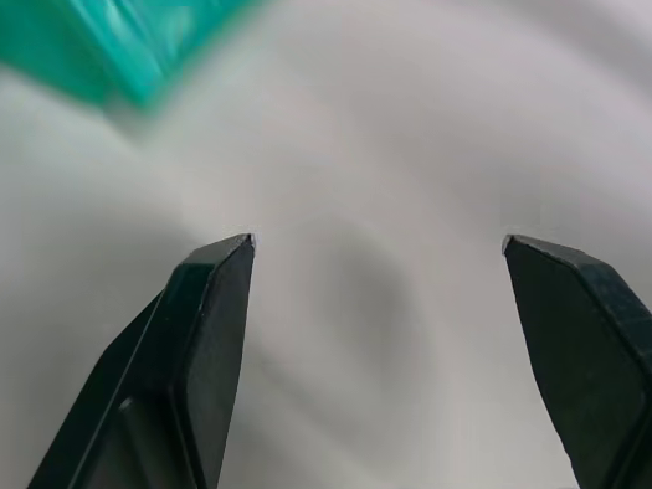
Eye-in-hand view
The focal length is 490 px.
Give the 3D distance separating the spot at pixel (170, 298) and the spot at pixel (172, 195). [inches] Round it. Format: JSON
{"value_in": 3}

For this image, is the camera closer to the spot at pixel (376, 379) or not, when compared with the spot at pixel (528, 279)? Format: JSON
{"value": false}

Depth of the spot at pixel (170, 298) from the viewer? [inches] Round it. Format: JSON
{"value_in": 3}

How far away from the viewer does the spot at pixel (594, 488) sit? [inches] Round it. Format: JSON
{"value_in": 3}

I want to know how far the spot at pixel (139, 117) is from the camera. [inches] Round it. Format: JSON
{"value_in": 6}

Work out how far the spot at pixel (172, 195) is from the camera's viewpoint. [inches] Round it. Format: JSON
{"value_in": 6}

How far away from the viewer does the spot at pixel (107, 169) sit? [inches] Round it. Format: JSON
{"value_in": 6}

